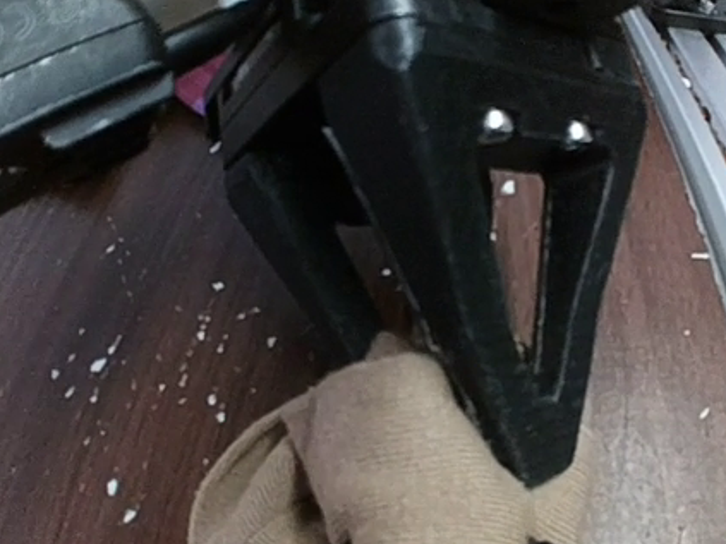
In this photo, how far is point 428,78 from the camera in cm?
7.5

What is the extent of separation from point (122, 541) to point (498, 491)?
0.095m

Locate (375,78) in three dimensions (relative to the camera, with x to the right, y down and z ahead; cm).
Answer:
(0.1, -2.7, 7.7)

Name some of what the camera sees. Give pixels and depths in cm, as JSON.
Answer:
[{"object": "tan knit", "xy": [423, 498], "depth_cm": 8.2}]

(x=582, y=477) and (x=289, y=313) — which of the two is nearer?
(x=582, y=477)

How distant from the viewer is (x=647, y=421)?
128 millimetres

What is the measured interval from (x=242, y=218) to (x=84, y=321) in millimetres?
81

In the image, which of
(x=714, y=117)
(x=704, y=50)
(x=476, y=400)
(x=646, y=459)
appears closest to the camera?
(x=476, y=400)

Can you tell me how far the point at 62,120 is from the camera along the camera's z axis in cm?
6.7

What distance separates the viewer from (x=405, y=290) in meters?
0.091

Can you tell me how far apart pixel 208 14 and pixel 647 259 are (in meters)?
0.141

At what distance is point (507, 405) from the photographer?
0.088 meters

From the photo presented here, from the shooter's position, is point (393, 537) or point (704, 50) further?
point (704, 50)

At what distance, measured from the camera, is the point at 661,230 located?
0.558 ft

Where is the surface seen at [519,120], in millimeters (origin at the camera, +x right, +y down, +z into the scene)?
(24, -24, 85)

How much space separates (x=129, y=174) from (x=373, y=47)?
176 millimetres

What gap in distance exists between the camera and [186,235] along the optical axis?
193 mm

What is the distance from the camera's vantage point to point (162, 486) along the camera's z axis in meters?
0.133
